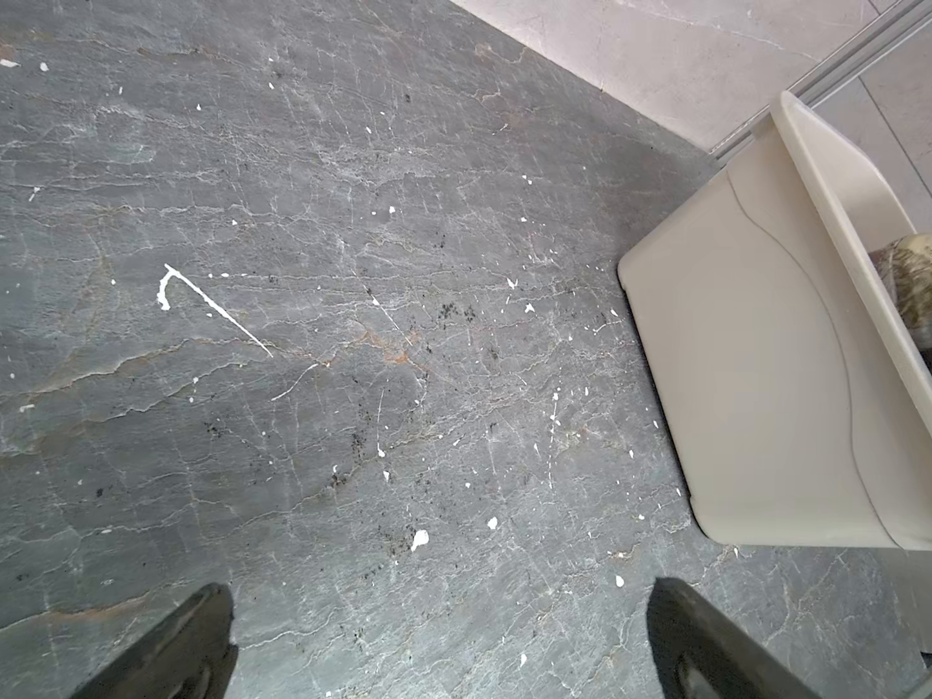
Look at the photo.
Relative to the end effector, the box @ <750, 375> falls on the right.
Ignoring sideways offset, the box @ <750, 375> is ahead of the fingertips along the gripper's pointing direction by 22.9 centimeters.
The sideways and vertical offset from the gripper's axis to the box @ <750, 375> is 23.4 centimeters to the right and 6.4 centimeters down.
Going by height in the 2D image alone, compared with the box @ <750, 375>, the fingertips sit lower.
